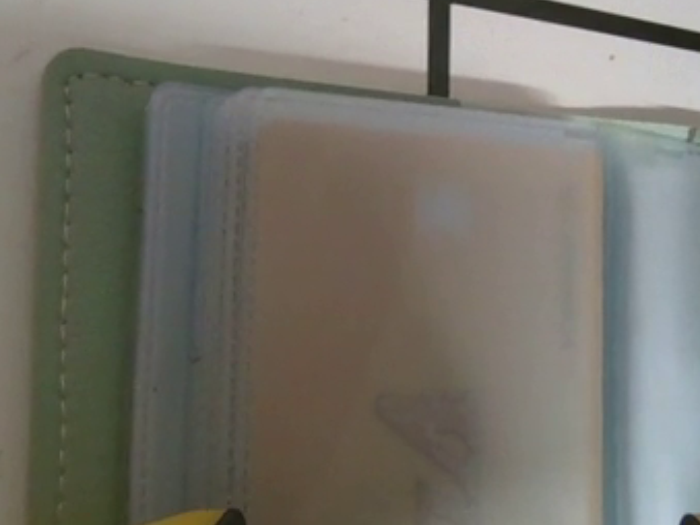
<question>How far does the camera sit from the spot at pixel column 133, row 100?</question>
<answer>About 11.0 cm.</answer>
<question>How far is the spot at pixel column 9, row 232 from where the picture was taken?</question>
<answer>About 10.5 cm.</answer>
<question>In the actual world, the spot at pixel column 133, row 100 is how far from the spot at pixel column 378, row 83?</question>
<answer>About 3.5 cm.</answer>
